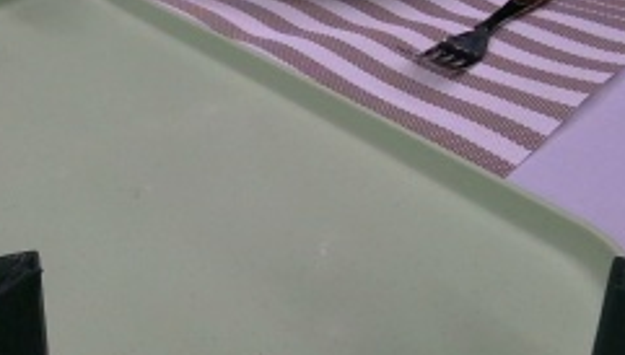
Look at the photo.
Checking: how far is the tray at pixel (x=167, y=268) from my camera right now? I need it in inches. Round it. Depth: 8 in.
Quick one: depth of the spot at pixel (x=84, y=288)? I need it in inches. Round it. Close to 7 in.
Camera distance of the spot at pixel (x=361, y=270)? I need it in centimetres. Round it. It's about 19 cm away.
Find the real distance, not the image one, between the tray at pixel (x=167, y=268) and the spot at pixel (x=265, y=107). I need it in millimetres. ~95 mm
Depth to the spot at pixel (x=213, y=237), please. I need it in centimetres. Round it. 21 cm or so.
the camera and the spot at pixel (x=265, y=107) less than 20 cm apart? No.
